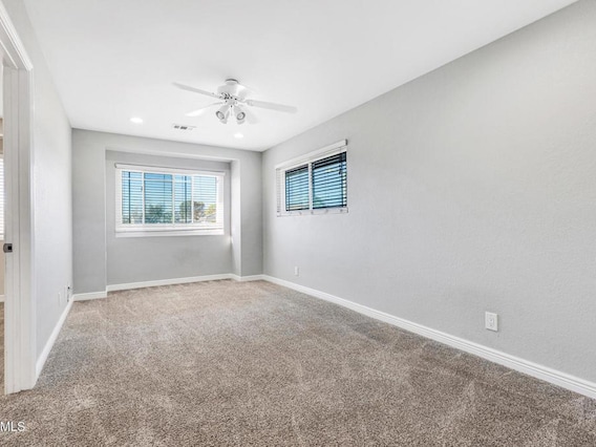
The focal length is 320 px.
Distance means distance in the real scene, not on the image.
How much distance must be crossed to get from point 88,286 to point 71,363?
2.40 meters

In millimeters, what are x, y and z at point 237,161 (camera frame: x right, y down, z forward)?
(-1114, -1141, 5759)

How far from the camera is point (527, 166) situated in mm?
2320

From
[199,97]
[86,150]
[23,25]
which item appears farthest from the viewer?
[86,150]

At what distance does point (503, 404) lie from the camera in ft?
6.28

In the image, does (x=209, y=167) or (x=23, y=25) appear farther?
(x=209, y=167)

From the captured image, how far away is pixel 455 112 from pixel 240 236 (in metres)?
3.98

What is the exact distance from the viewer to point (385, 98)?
11.2 ft

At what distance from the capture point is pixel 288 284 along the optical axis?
5177mm

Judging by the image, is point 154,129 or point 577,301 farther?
point 154,129

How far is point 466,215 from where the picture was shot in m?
2.69

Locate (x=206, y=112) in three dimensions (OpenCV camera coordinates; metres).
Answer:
(-1.13, -1.35, 3.83)

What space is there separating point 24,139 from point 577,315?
369cm

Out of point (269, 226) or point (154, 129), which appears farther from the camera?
point (269, 226)

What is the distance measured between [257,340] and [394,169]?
7.14 feet

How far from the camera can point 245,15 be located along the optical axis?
213 centimetres

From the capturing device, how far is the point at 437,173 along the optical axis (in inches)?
115

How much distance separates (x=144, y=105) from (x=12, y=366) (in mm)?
2818

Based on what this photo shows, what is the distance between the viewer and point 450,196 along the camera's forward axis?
2.81 m

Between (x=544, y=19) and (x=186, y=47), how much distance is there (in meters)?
2.56

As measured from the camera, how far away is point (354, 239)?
12.6ft

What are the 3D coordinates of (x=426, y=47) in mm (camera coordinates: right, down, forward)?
(1014, -1395, 2562)

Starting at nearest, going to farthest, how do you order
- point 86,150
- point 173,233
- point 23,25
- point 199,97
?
point 23,25
point 199,97
point 86,150
point 173,233
